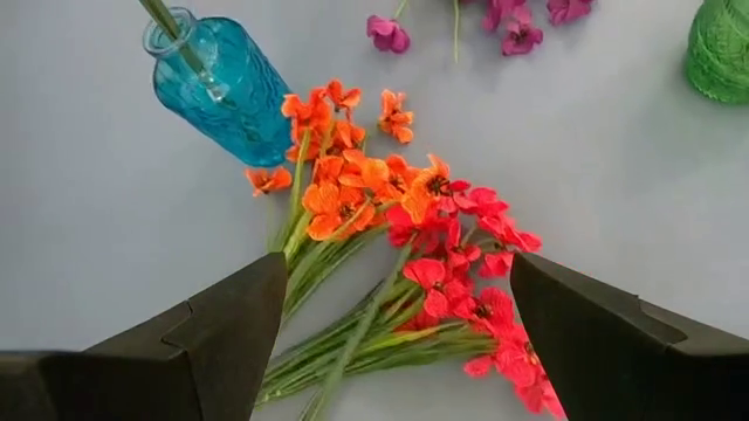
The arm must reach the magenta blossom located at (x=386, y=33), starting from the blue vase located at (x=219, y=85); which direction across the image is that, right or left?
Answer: Right
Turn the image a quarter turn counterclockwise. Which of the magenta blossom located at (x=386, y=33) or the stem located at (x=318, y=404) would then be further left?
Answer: The magenta blossom
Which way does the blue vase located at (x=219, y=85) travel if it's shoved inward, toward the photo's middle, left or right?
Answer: Right
